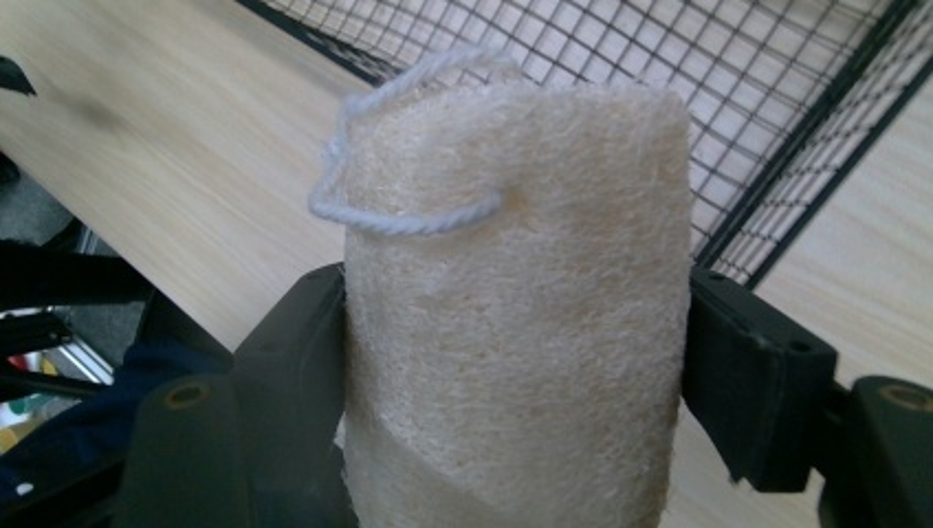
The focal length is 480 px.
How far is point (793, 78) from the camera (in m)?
0.20
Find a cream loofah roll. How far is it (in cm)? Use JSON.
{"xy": [520, 311], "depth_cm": 6.8}
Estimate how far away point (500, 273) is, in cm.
6.7
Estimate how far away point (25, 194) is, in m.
1.32
